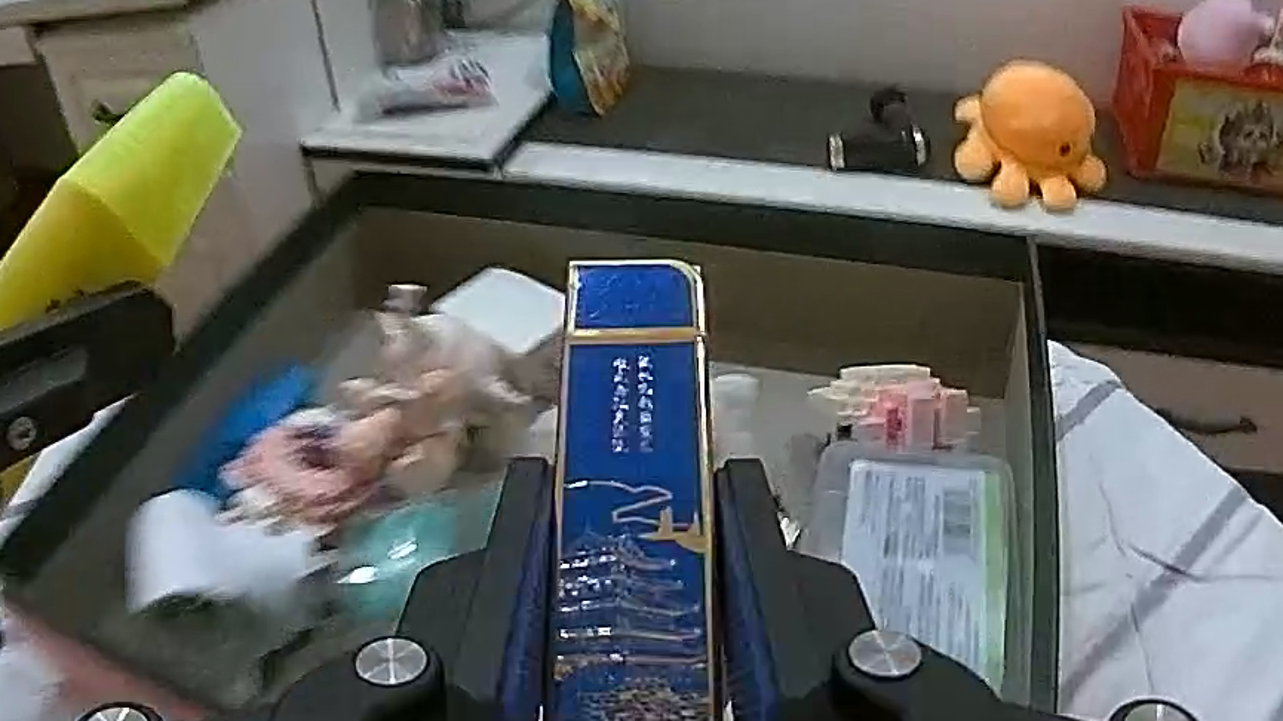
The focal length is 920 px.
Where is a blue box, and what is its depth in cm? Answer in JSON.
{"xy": [634, 549], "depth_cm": 10.2}
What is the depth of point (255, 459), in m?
0.27
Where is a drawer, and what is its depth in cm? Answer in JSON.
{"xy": [1041, 430], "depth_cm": 22.9}
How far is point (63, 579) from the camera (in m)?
0.22
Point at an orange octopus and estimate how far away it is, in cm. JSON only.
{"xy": [1034, 134], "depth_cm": 96.0}
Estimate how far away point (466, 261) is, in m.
0.37
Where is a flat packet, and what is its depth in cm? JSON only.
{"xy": [923, 534], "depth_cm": 22.5}
